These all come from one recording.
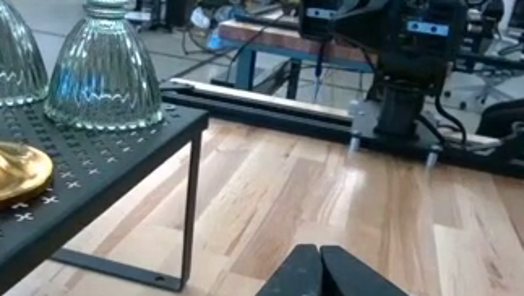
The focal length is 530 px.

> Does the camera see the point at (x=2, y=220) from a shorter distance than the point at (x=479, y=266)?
Yes.
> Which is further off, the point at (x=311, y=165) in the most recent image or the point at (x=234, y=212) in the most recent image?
The point at (x=311, y=165) in the most recent image.
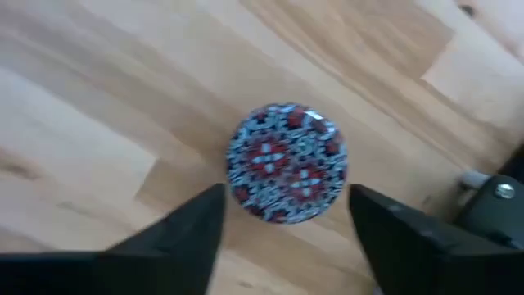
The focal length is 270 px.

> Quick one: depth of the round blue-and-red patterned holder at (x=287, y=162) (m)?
0.113 metres.
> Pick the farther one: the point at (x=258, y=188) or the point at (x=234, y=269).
The point at (x=234, y=269).
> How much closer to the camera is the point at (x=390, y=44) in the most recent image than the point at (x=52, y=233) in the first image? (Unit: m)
0.028 metres.
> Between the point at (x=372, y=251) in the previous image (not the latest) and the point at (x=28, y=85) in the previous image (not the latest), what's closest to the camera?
The point at (x=28, y=85) in the previous image (not the latest).
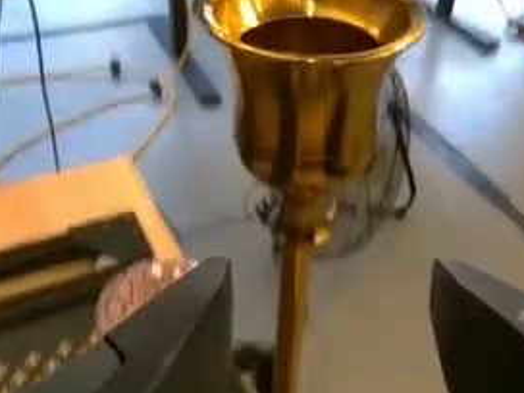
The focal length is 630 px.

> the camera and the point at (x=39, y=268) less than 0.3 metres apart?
No.
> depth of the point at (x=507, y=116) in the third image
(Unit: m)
2.375 metres.
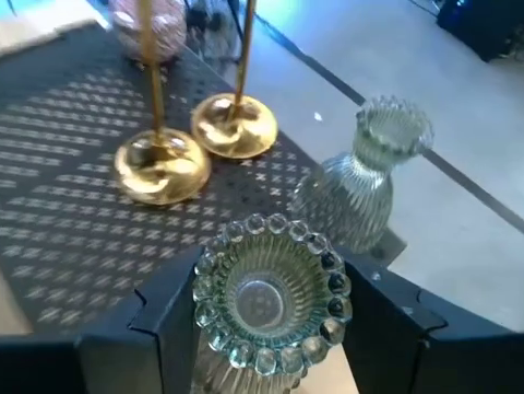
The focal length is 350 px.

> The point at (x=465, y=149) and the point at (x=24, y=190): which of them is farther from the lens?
The point at (x=465, y=149).
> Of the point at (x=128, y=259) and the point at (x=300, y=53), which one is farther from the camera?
The point at (x=300, y=53).
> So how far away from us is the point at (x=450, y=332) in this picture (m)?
0.059 metres.
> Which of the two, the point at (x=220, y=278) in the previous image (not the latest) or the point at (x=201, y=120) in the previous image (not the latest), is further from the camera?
The point at (x=201, y=120) in the previous image (not the latest).
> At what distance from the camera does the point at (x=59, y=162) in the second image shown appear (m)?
0.158 metres.
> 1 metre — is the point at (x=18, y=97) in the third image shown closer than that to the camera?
No.
